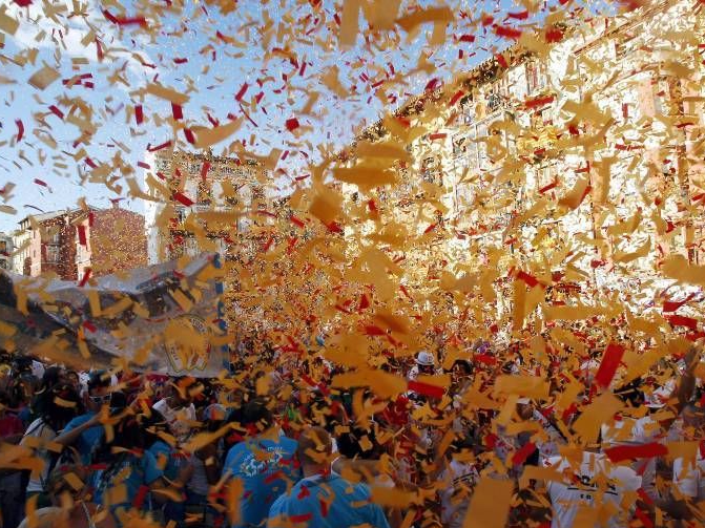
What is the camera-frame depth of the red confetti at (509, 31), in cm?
373.2
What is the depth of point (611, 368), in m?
2.625
